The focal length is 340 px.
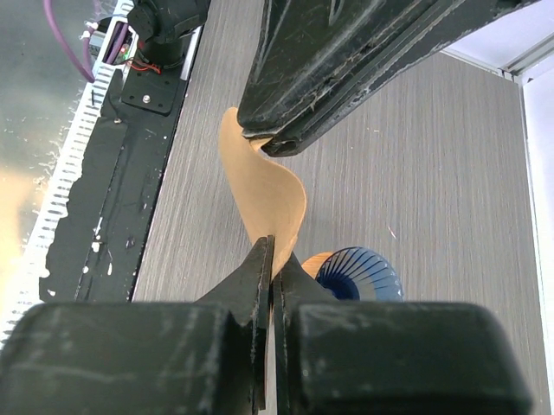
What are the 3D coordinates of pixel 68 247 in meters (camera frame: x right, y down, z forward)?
(-0.258, 0.050, 0.414)

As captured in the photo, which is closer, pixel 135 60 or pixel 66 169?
pixel 66 169

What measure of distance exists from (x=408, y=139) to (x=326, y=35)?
589 millimetres

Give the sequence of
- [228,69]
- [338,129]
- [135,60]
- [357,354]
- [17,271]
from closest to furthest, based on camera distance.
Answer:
[357,354] → [17,271] → [135,60] → [228,69] → [338,129]

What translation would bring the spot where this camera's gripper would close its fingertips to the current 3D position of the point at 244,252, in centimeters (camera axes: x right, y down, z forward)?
(-4.5, 4.6, 33.3)

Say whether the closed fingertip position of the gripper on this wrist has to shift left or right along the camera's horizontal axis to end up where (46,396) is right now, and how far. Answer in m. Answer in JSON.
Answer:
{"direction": "left", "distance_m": 0.017}

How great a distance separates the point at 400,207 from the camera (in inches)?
23.03

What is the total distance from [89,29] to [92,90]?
10.0cm

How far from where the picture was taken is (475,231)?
0.624 m

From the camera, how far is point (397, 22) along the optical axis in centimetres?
8.8

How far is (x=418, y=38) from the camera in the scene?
94mm

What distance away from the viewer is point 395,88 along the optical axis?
25.72 inches

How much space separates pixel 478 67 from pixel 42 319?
3.000 feet

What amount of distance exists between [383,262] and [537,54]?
2.522ft

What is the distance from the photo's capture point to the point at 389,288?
1.079ft

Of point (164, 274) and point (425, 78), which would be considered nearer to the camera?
point (164, 274)

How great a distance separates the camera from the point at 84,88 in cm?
47.0

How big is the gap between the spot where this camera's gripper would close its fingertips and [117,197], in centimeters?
36.6

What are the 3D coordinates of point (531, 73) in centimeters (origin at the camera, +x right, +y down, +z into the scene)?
(59.3, -31.3, 78.7)

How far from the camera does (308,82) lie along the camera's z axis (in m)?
0.092

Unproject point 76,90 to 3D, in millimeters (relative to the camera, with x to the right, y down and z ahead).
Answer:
(-280, -162, 466)

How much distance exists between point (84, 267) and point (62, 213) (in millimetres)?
75

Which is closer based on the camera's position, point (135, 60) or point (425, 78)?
point (135, 60)

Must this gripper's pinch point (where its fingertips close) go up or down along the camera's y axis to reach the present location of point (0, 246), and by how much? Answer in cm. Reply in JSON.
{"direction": "down", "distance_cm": 2.9}

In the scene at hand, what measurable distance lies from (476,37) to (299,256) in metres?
0.675

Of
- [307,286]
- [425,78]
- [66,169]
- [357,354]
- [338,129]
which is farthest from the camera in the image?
[425,78]

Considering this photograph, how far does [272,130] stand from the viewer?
0.099 meters
